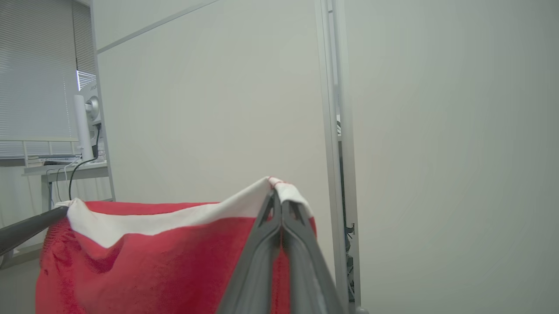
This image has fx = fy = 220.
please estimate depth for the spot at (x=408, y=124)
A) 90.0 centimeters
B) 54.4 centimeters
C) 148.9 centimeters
B
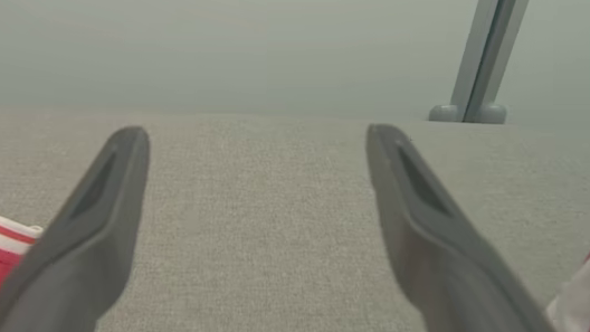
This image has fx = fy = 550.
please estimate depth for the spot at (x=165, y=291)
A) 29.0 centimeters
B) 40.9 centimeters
A
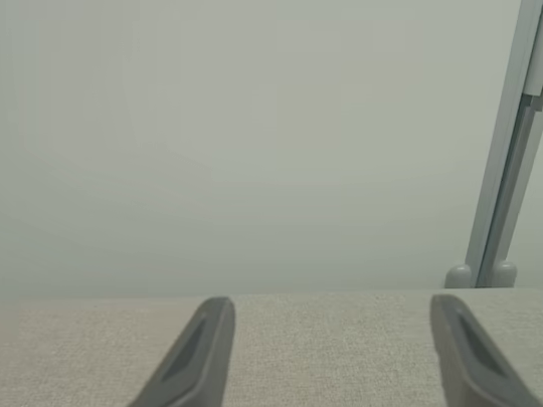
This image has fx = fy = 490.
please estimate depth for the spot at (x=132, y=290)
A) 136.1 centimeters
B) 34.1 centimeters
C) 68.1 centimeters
C
